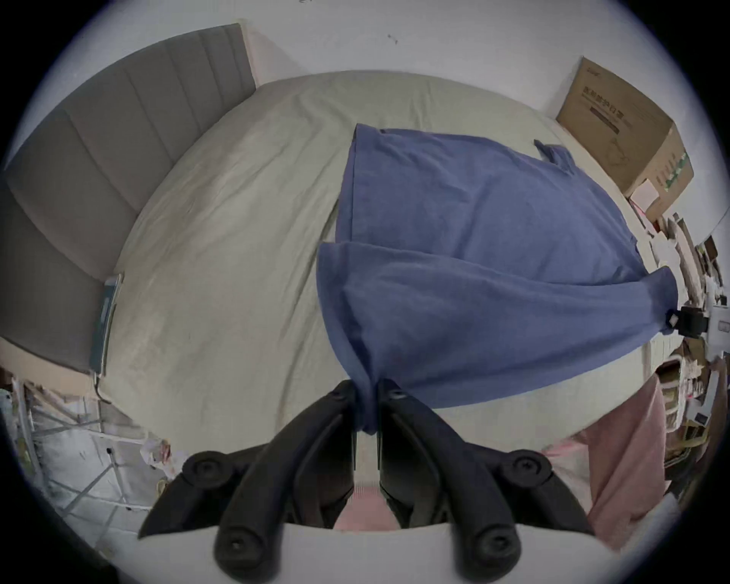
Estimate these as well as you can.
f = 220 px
The camera's distance to the spot at pixel (184, 252) comes out to 21.3 centimeters.
The vector from the spot at pixel (407, 339) to the spot at pixel (184, 252) has a length of 28.4 centimeters.
The distance between the lens and the spot at pixel (407, 339) is 15.8 centimeters.
The depth of the spot at pixel (363, 243) is 18.6 centimeters.
The camera is separated from the spot at pixel (207, 318) by 18.1 centimeters.
The depth of the spot at pixel (530, 411) is 14.3 centimeters.
